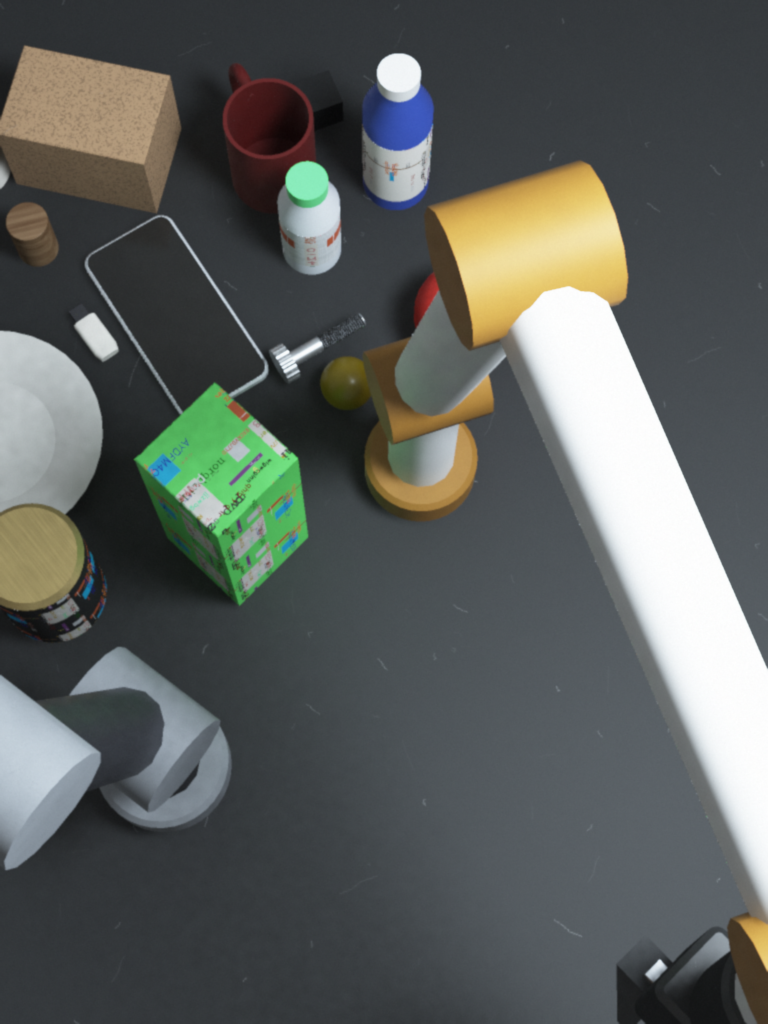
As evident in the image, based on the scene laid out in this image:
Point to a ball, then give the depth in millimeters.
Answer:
[345, 383], 1259 millimeters

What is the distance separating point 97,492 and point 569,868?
0.436m

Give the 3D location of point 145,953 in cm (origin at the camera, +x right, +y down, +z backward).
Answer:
(-16.3, 30.2, -118.2)

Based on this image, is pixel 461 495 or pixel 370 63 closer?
pixel 461 495

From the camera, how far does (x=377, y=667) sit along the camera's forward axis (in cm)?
123.9

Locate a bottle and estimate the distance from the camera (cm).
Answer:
(309,219), 124.3 cm

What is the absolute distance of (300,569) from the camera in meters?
1.259

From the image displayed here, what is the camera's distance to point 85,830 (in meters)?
1.205

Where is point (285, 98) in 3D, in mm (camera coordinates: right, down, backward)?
(-74, -309, -1291)

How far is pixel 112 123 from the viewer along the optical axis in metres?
1.270

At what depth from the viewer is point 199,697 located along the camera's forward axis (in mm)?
1232

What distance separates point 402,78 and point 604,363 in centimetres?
55.0

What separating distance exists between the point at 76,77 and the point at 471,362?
0.554m

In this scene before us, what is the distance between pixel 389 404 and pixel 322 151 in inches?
14.10

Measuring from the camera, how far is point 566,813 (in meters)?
1.211

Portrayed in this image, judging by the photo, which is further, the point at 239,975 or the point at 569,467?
the point at 239,975

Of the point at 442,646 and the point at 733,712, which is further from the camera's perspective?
the point at 442,646

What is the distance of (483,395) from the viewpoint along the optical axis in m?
1.085

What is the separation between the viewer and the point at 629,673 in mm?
1239
